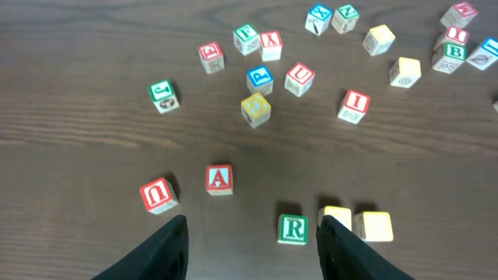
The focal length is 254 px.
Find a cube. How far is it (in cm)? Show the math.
Location: (219, 179)
Edge pixels: (219, 164), (219, 195)
Span in the image = 195 - 164 = 31 px
Real span ~ 3.7 cm
Distance = focal length * real span / span in the image = 254 * 3.7 / 31 = 30.3 cm
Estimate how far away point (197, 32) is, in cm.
42.7
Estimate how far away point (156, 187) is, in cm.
29.1
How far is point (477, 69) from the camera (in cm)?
40.1
